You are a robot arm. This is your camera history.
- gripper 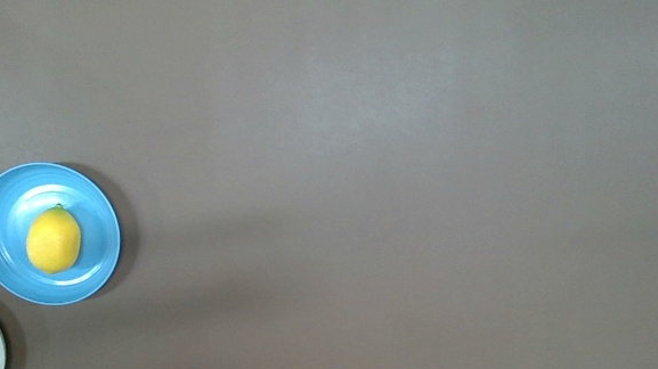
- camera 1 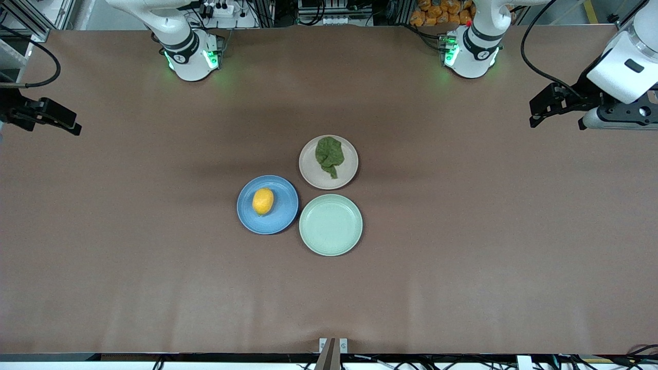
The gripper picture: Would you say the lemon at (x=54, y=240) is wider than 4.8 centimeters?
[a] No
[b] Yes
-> b
